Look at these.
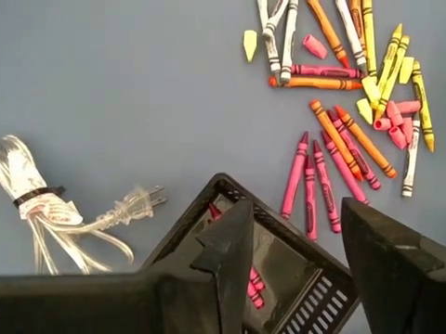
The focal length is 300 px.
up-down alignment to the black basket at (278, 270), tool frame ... 135 mm down
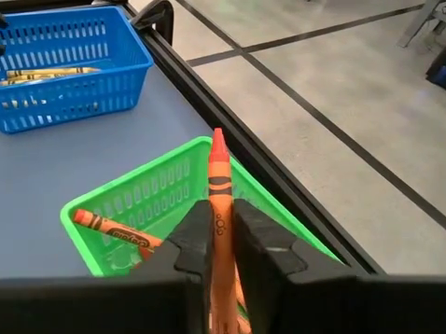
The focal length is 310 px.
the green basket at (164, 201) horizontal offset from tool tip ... 30 mm to the left
